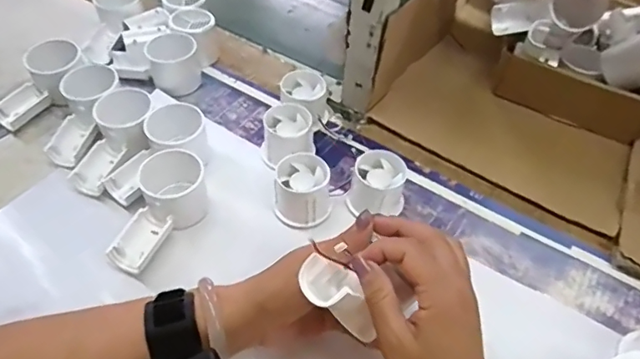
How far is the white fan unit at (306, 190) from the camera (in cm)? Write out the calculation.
Opposite edges: (302, 152), (302, 228)
Actual size ≈ 7.4 cm
Apparent size = 228 - 152 = 76 px
Focal length ≈ 500 px
Depth = focal length · actual size / apparent size = 500 · 7.4 / 76 = 48.7 cm
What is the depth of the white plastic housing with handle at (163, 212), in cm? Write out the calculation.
Opposite edges: (186, 150), (137, 275)
Actual size ≈ 12.5 cm
Apparent size = √((186 - 137)² + (275 - 150)²) = 134 px
Depth = focal length · actual size / apparent size = 500 · 12.5 / 134 = 46.6 cm
